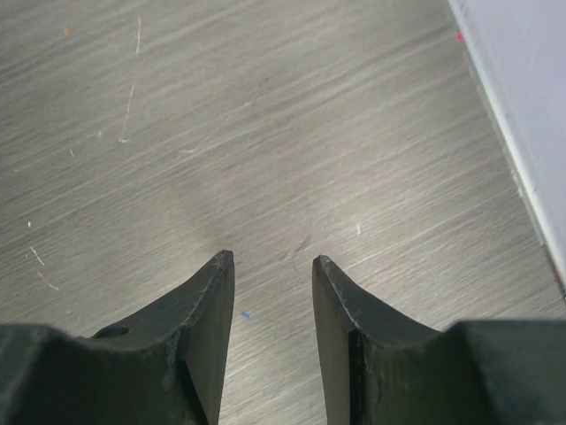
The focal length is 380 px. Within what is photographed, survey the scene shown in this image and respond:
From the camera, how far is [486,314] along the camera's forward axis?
327 millimetres

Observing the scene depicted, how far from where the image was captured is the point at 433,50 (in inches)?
12.43

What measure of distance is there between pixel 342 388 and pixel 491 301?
298 mm

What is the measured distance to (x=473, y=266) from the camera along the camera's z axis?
32.4cm

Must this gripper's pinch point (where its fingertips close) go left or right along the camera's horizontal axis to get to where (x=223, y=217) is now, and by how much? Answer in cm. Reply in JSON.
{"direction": "left", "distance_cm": 4.3}

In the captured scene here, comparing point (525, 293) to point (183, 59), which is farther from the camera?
point (525, 293)

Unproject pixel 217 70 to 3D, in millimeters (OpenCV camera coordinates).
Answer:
(-51, -111, 299)

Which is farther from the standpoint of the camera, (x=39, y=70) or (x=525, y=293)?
(x=525, y=293)

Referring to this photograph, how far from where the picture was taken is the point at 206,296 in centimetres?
10.0

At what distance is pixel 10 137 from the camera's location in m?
0.28

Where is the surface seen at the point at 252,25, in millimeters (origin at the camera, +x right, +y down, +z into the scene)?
(-24, -147, 300)

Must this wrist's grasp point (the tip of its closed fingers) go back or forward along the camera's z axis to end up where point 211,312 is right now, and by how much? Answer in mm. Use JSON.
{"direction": "back", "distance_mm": 48}

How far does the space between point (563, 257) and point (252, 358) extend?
0.939 feet

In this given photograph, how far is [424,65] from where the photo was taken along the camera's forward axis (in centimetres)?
31.5

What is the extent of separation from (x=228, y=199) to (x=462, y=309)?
218mm

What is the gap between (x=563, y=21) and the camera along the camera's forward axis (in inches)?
10.29

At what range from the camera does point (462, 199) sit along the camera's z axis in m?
0.32

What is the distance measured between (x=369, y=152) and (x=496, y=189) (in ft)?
0.38

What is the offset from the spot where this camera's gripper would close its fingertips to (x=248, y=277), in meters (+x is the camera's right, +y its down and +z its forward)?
(-0.023, 0.032, 0.156)

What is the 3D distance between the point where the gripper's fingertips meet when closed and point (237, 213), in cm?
15.8

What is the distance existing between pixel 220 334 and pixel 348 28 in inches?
10.88

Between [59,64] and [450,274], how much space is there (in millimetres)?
353

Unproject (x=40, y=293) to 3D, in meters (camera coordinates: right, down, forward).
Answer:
(-0.186, 0.062, 0.289)

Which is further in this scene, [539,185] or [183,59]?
[539,185]

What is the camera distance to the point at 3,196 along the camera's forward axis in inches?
11.21
